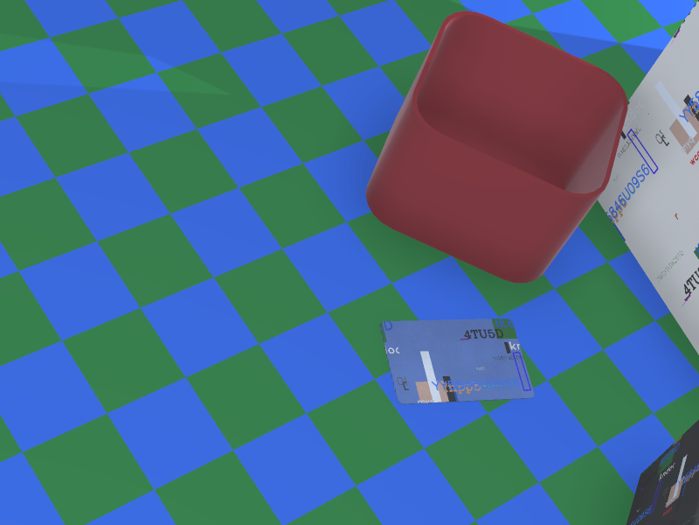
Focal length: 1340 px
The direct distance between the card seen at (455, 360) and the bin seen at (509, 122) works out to 0.183 metres.
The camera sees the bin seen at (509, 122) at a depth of 0.874 metres.
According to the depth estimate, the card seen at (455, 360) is 0.777 metres from the camera.
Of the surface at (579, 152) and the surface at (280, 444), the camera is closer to the surface at (280, 444).
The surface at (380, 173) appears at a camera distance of 0.805 metres.
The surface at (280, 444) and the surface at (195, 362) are 0.065 metres apart.
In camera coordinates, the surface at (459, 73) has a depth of 0.856 metres.
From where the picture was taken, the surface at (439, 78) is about 0.861 metres away.
